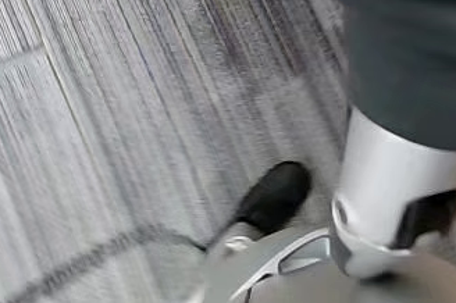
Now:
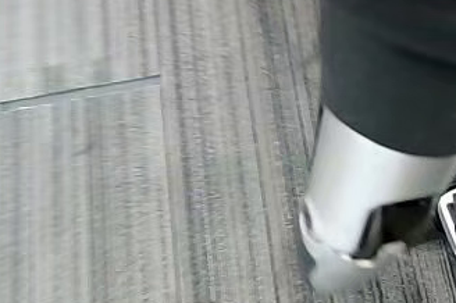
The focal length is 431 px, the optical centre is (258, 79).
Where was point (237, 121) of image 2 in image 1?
[129, 66]
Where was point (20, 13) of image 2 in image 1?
out of view
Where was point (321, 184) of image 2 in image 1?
moved
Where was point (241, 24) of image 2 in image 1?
out of view
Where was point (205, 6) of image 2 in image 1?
out of view
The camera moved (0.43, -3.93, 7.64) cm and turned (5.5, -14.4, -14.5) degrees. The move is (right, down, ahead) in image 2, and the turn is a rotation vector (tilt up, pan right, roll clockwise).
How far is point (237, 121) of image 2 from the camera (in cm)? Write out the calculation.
Match in image 1: (129, 66)
Lens distortion: small
With the camera's turn undone = (129, 66) rotated by (-5.5, 14.4, 14.5) degrees = (242, 90)
Disparity in y = 90 - 121 = -31 px
Pixels from centre = 90 - 79 = 11 px
Depth = (focal length · move down - pixels from centre · move ahead) / disparity = (431 · (-3.93) - 11 · 7.64) / (-31) = (-1693.83 - 84.04) / (-31) = -1777.87 / (-31) = 57.4 cm
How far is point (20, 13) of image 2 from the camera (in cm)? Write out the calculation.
Match in image 1: out of view, so can't triangulate
Depth ≈ 66.9 cm
